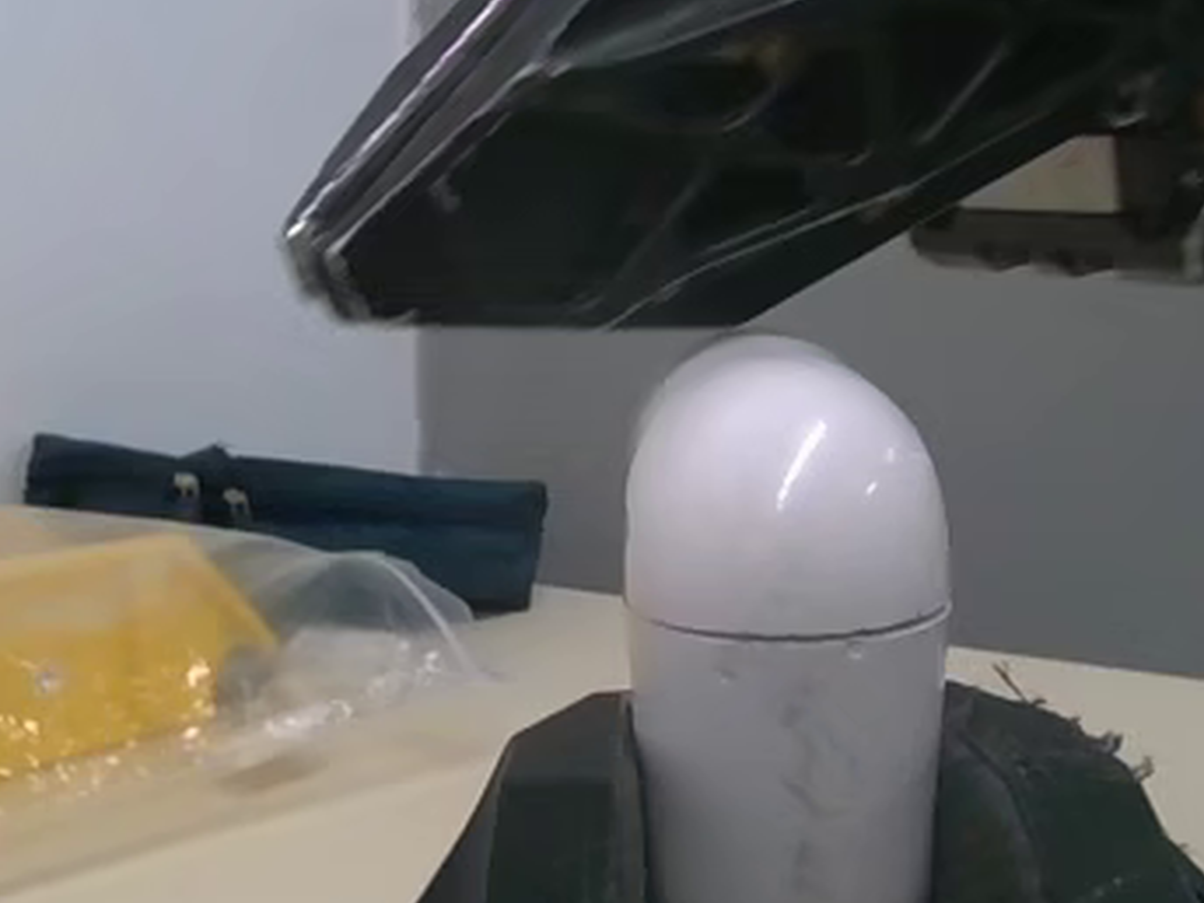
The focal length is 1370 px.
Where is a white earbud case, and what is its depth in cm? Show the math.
Position in the image: (782, 666)
Endpoints: (631, 677), (943, 677)
Apparent size = 943 - 631 = 312 px
Actual size ≈ 1.9 cm
Depth = focal length × actual size / apparent size = 1370 × 1.9 / 312 = 8.3 cm
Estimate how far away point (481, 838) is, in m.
0.079
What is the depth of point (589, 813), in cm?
7.9
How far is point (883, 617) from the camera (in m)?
0.081
